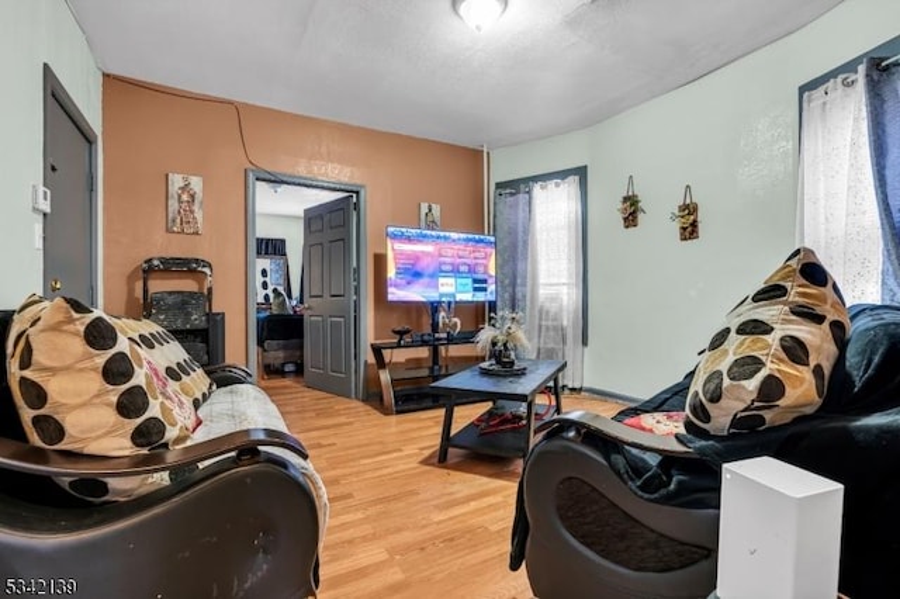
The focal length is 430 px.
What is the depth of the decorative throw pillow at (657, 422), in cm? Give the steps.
Opposite edges: (622, 422), (684, 423)
Actual span ≈ 24.0 cm
Span in the image = √((684 − 622)² + (423 − 422)²) = 62 px
Distance from the camera = focal length × actual span ÷ span in the image = 430 × 24.0 ÷ 62 = 166.5 cm
